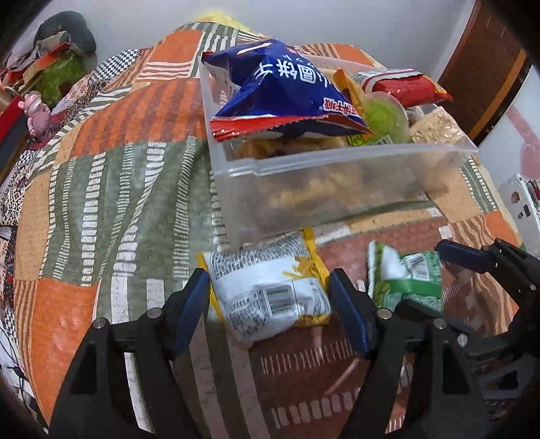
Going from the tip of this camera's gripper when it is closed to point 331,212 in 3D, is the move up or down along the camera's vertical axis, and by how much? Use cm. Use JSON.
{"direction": "up", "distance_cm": 3.9}

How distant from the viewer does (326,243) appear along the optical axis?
0.447 feet

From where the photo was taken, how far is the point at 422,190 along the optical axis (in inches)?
6.70

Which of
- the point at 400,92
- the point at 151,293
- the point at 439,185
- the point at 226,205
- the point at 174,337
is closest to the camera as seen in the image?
the point at 174,337

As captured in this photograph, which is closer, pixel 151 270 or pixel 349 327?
pixel 349 327

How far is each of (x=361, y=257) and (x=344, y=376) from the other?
0.261ft

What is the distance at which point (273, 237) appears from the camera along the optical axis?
0.419 feet

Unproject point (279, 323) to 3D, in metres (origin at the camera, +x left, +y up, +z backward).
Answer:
(-0.004, -0.055, -0.099)

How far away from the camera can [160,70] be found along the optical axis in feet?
1.07

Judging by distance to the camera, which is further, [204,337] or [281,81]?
[204,337]

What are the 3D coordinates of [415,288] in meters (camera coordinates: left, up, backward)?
(-0.087, -0.042, -0.097)

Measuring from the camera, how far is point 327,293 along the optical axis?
0.11 m

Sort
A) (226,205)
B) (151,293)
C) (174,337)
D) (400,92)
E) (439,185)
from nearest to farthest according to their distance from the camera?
(174,337) → (226,205) → (151,293) → (400,92) → (439,185)

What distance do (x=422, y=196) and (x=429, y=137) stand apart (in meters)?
0.07

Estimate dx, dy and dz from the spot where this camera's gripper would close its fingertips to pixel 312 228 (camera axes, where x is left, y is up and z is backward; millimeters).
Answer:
(-29, 28, -11)

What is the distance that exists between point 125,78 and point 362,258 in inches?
21.53

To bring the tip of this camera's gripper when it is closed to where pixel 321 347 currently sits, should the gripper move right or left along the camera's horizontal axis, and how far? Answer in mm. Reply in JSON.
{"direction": "right", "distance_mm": 30}

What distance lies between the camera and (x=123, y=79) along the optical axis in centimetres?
30.0

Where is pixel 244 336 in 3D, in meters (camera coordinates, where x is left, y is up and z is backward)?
(0.014, -0.061, -0.095)

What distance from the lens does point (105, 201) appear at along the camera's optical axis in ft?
0.45

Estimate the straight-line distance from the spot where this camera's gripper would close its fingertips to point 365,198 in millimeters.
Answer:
82

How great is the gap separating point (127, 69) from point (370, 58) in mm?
707

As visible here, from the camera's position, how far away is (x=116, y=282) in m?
0.10

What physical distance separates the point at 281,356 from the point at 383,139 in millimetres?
151

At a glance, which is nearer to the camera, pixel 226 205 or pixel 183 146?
pixel 226 205

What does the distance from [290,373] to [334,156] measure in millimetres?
118

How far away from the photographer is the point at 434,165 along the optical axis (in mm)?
121
